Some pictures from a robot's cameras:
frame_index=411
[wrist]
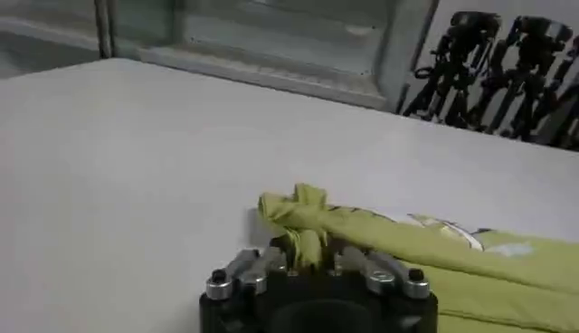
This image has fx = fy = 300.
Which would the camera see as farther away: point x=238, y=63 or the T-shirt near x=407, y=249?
point x=238, y=63
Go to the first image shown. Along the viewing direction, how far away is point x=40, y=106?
about 14.4 in
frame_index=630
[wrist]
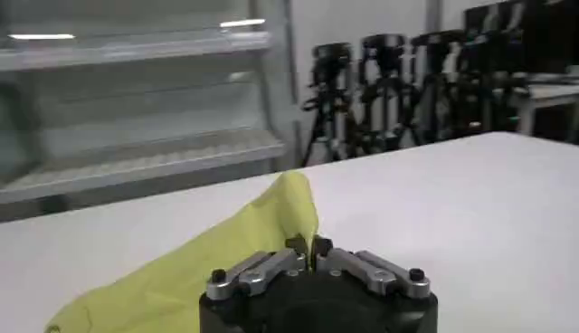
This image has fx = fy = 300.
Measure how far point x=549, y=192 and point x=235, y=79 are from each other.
about 46.3 in
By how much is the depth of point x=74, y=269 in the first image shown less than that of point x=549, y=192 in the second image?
10.1 in
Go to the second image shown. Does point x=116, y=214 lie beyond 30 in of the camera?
no
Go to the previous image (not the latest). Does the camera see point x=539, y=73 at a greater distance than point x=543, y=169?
yes
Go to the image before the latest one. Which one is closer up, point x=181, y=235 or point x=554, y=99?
point x=181, y=235
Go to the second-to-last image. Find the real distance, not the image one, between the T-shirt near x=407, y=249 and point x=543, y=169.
about 17.4 in
